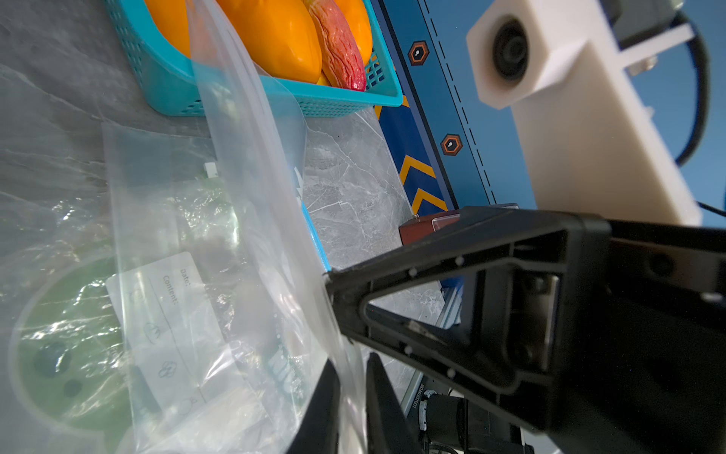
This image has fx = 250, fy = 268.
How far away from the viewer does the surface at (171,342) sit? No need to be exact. 19 centimetres
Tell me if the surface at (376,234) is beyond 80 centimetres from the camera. no
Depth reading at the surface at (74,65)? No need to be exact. 19 centimetres
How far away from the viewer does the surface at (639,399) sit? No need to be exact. 7 centimetres
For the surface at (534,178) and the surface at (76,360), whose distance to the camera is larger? the surface at (76,360)
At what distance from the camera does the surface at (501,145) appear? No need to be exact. 52 centimetres
